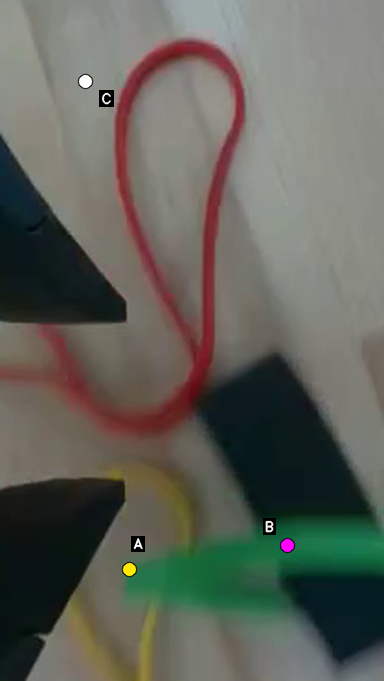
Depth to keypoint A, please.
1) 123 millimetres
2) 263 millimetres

1)

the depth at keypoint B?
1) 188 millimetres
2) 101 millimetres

2)

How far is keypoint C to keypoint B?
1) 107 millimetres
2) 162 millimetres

1)

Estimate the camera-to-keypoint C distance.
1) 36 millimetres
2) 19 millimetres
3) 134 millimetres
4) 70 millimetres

3)

